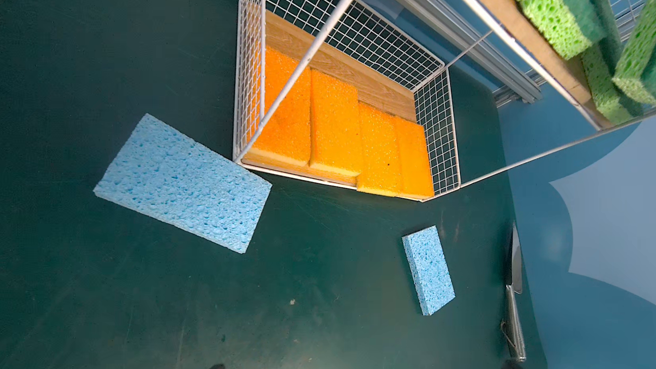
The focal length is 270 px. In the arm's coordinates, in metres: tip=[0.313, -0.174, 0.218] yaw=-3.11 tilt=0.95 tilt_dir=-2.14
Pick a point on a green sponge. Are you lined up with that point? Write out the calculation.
Green sponge: pixel (617, 107)
Going straight down, the gripper lands at: (227, 318)
Gap right in the image ≈ 0.206 m
Gap up in the image ≈ 0.153 m
Image right, in the arm's axes = (cos(yaw), sin(yaw)) = (cos(-3.11), sin(-3.11)) = (-1.000, -0.032)
Image up, in the arm's axes = (-sin(yaw), cos(yaw)) = (0.032, -1.000)
Move = gap right · image right + gap up · image up = 0.206 · (-1.000, -0.032) + 0.153 · (0.032, -1.000) = (-0.201, -0.160) m
Goal = tip + move = (0.313, -0.174) + (-0.201, -0.160) = (0.112, -0.334) m
Length of the move = √((-0.201)² + (-0.160)²) = 0.257 m
Lined up (within 0.02 m)? 0.257 ≥ 0.02, so no
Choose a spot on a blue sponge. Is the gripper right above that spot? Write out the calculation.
Blue sponge: pixel (168, 179)
Going straight down, the gripper lands at: (227, 318)
Gap right in the image ≈ -0.063 m
Gap up in the image ≈ 0.110 m
Image right, in the arm's axes = (cos(yaw), sin(yaw)) = (cos(-3.11), sin(-3.11)) = (-1.000, -0.032)
Image up, in the arm's axes = (-sin(yaw), cos(yaw)) = (0.032, -1.000)
Move = gap right · image right + gap up · image up = -0.063 · (-1.000, -0.032) + 0.110 · (0.032, -1.000) = (0.067, -0.108) m
Goal = tip + move = (0.313, -0.174) + (0.067, -0.108) = (0.380, -0.282) m
Length of the move = √(0.067² + (-0.108)²) = 0.127 m
Lined up (within 0.02 m)? 0.127 ≥ 0.02, so no
